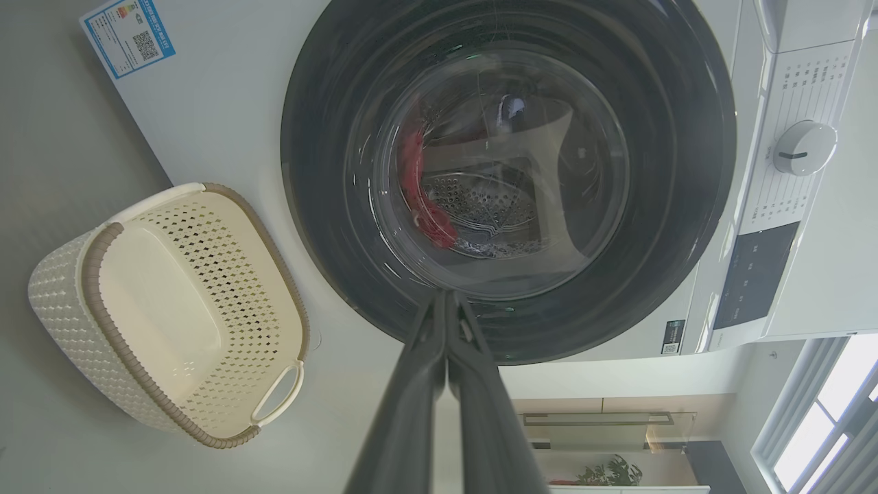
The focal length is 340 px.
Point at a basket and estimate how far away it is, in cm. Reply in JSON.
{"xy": [217, 347], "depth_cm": 46.8}
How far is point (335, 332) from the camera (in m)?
0.54
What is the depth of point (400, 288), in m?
0.46
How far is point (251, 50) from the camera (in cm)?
34.7
